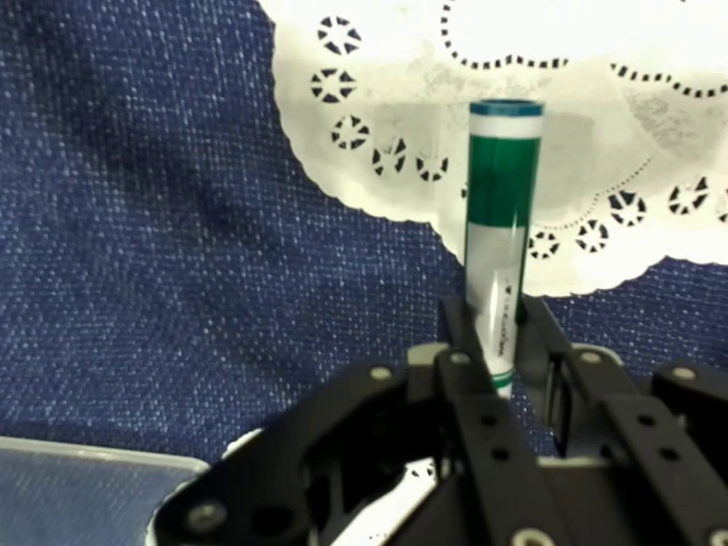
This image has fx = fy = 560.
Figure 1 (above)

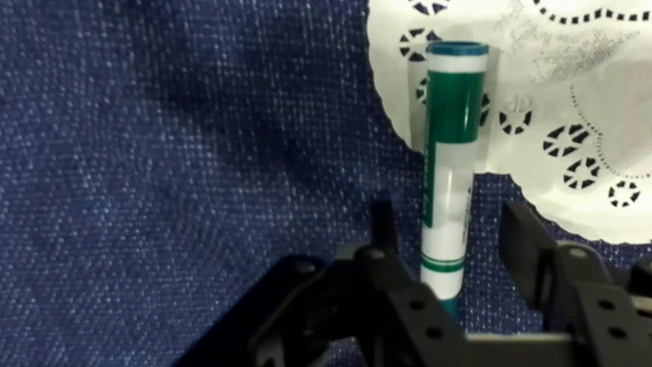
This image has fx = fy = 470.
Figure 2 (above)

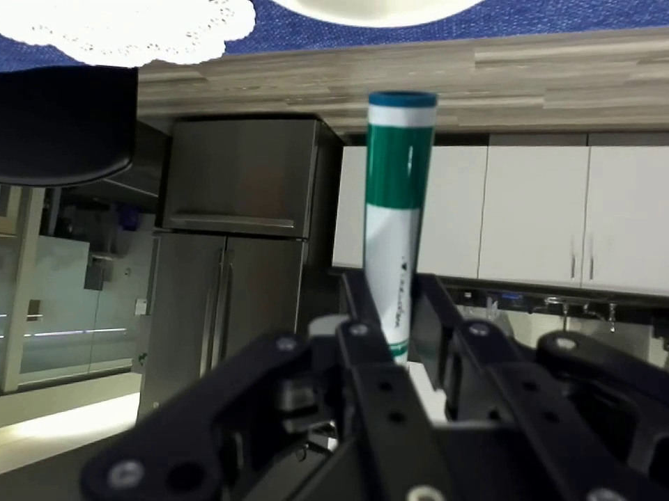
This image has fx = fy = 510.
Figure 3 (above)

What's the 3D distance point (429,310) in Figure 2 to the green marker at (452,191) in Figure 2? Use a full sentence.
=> Measured point to point, point (429,310) in Figure 2 and the green marker at (452,191) in Figure 2 are 76 millimeters apart.
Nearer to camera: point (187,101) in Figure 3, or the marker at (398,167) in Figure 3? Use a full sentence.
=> Of the two, point (187,101) in Figure 3 and the marker at (398,167) in Figure 3, the one nearest the camera is the marker at (398,167) in Figure 3.
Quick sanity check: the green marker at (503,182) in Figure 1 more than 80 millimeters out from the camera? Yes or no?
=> yes
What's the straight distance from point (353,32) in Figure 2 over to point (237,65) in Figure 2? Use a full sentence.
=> distance from point (353,32) in Figure 2 to point (237,65) in Figure 2 is roughly 44 millimeters
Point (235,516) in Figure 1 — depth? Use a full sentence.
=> The camera depth at point (235,516) in Figure 1 is 83 millimeters.
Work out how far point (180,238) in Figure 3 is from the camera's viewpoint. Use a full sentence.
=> Along the camera's viewing axis, point (180,238) in Figure 3 is 3056 millimeters out.
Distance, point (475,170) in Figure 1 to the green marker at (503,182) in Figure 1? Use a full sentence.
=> Going straight from point (475,170) in Figure 1 to the green marker at (503,182) in Figure 1 covers 9 millimeters.
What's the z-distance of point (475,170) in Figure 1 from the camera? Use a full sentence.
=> The distance between the lens and point (475,170) in Figure 1 is 149 millimeters.
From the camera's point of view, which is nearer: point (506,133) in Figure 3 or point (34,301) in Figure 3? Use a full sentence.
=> Checking point (506,133) in Figure 3 against point (34,301) in Figure 3, the one with less depth is point (506,133) in Figure 3.
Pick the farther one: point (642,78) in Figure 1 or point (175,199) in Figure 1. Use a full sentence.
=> Depth comparison of point (642,78) in Figure 1 and point (175,199) in Figure 1: the farther is point (175,199) in Figure 1.
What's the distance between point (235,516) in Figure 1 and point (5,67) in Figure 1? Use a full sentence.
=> A straight line from point (235,516) in Figure 1 to point (5,67) in Figure 1 would be 190 millimeters long.
